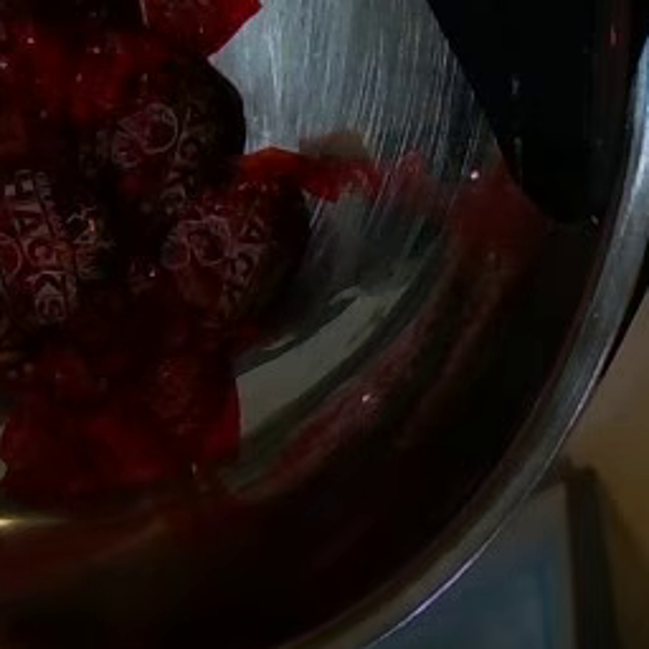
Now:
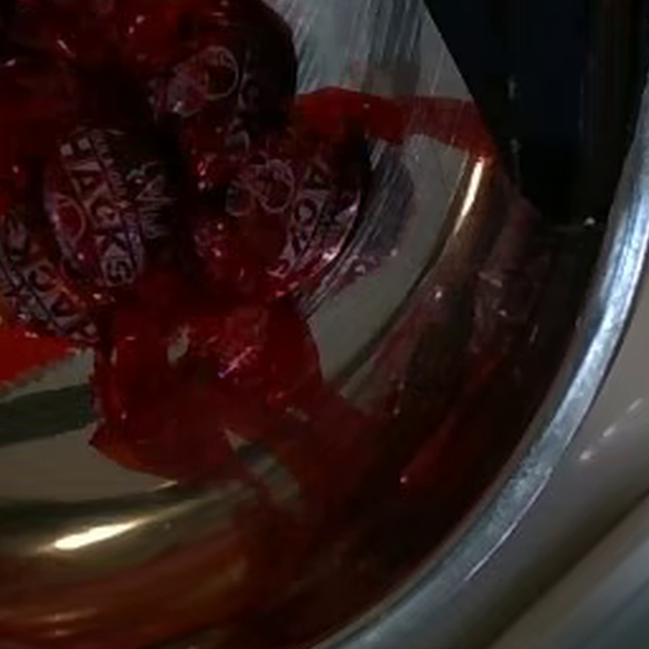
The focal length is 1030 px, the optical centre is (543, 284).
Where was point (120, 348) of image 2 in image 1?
moved
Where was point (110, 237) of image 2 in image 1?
moved
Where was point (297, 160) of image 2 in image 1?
moved
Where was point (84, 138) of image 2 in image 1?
moved
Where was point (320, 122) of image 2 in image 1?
moved
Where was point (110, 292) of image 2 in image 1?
moved
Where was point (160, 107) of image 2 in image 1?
moved
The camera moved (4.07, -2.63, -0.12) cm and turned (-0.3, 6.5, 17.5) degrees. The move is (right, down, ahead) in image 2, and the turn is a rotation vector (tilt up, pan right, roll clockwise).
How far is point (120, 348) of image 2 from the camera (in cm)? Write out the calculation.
In image 1: it moved, so can't triangulate
Estimated depth ≈ 13.7 cm
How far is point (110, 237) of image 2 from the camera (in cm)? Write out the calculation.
In image 1: it moved, so can't triangulate
Estimated depth ≈ 12.9 cm
